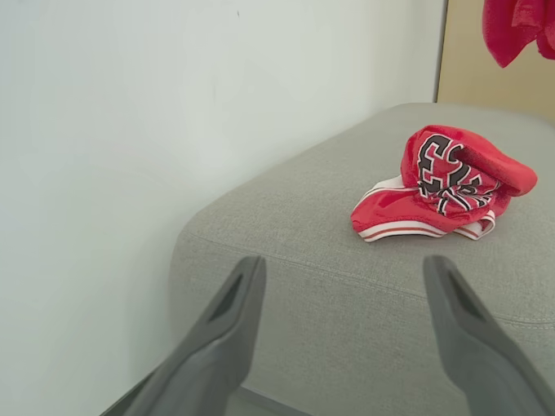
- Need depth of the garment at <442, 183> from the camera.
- 42.3 cm.
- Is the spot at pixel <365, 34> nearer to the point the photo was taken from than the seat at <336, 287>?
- nope
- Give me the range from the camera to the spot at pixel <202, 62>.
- Roughly 65.6 cm from the viewpoint.
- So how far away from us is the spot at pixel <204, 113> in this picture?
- The spot at pixel <204, 113> sits about 68.8 cm away.
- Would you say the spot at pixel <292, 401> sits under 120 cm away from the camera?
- yep
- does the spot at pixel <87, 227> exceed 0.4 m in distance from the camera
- yep
